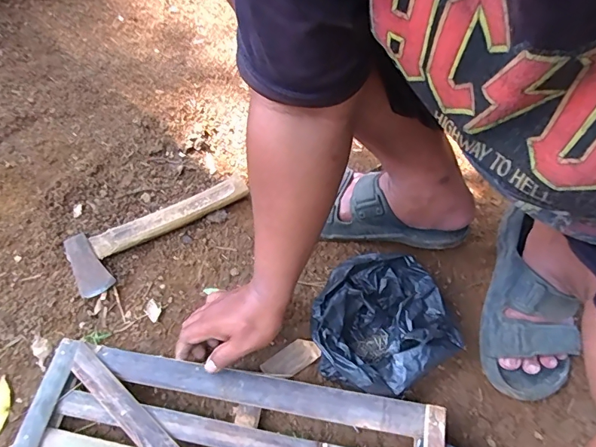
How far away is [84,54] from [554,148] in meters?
0.774

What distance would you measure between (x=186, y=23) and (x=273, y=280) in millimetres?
616

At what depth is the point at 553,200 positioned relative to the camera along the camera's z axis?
0.224 m

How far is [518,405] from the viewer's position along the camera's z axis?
1.812 ft

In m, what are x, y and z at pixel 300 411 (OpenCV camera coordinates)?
(0.002, 0.215, 0.474)

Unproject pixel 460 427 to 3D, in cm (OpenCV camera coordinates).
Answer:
(20.3, 25.6, 52.9)

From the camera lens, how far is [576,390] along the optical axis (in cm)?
57.5

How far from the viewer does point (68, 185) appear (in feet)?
1.958

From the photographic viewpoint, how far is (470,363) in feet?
1.893

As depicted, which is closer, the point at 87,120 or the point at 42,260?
the point at 42,260

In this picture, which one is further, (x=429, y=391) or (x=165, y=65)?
(x=165, y=65)

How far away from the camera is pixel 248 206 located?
65.3 cm

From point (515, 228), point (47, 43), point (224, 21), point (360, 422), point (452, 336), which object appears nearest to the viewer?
point (360, 422)

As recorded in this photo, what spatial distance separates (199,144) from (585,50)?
58.0 cm

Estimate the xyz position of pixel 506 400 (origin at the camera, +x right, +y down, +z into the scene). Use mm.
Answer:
(271, 232, 557)

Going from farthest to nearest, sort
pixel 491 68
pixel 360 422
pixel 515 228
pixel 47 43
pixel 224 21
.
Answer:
pixel 224 21
pixel 47 43
pixel 515 228
pixel 360 422
pixel 491 68

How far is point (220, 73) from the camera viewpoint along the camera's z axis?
30.26 inches

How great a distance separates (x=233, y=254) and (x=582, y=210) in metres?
0.463

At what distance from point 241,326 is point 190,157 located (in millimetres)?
316

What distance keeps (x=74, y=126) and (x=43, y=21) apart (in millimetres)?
260

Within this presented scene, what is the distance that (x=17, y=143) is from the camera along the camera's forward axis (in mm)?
626

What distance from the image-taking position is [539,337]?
56.4cm

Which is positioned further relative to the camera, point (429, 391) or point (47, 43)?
point (47, 43)
